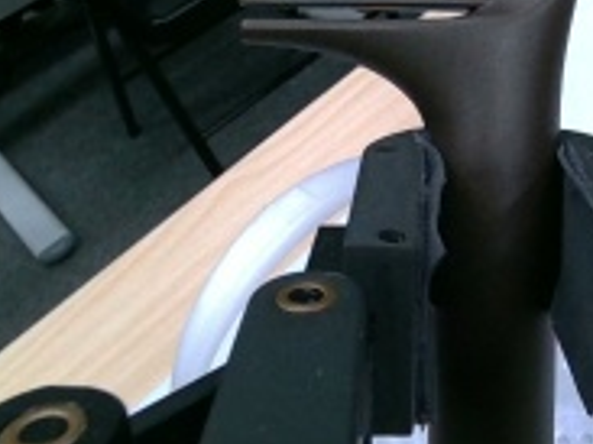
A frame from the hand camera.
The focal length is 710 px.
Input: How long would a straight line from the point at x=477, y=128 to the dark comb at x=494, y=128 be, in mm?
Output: 2 millimetres
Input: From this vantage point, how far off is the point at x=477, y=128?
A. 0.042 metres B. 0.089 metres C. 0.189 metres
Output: B
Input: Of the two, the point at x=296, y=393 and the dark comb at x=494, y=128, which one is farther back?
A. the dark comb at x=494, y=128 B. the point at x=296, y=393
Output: A
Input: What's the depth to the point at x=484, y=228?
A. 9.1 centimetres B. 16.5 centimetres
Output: A
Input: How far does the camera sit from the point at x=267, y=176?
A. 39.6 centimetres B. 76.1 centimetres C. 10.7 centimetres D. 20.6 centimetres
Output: A
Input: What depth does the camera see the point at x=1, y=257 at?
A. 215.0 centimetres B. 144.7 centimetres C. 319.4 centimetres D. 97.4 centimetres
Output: B
